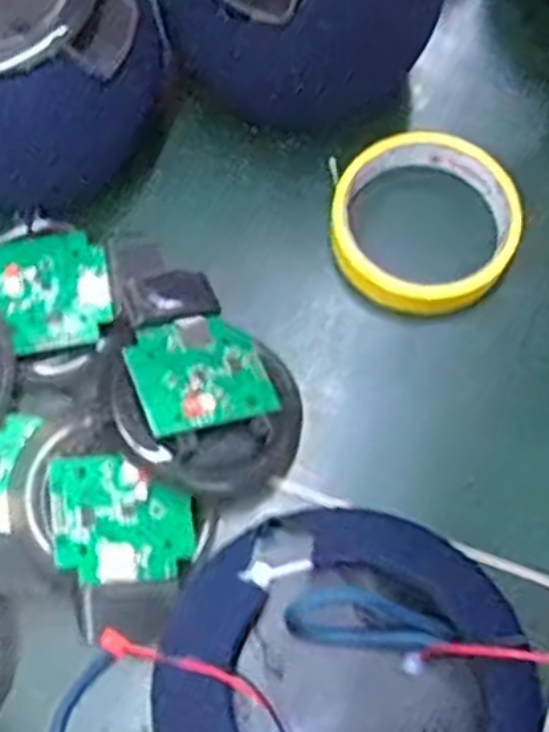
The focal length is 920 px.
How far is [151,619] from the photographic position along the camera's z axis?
37.6cm

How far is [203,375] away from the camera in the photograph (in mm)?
407

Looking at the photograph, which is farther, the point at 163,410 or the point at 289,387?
the point at 289,387

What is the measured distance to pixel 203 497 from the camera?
39.7cm

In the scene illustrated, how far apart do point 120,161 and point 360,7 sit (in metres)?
0.136

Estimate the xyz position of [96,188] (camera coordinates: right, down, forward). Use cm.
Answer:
(-9.1, -9.0, 46.4)

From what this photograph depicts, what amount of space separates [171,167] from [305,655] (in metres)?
0.265

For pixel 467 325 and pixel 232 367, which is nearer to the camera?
pixel 232 367

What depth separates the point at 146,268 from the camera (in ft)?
1.434

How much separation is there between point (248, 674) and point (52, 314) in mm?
194

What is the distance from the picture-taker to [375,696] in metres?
0.317

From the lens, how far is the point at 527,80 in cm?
49.1

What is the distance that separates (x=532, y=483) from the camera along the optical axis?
434mm

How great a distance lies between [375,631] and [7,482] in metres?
0.177

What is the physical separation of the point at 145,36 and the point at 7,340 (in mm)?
161

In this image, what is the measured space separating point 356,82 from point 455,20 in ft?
0.333

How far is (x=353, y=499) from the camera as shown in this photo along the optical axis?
1.393 ft

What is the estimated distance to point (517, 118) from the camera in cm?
48.5

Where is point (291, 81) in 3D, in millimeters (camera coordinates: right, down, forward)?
(7, -140, 461)

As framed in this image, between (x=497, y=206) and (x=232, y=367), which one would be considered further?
(x=497, y=206)

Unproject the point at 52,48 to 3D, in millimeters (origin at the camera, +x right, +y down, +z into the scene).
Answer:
(-93, -133, 383)
